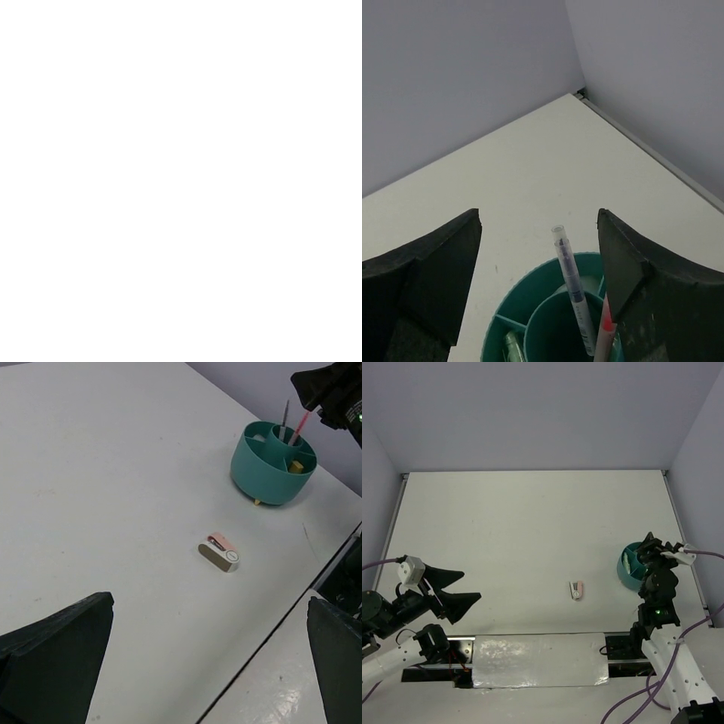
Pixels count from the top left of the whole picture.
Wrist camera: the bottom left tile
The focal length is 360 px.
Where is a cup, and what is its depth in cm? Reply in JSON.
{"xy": [266, 479], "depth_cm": 62.1}
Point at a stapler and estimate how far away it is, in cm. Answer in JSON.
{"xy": [222, 551], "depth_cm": 55.1}
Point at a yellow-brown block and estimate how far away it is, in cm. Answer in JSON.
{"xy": [296, 465], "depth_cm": 66.0}
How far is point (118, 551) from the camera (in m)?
0.515
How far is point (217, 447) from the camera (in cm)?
74.8
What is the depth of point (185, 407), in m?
0.796
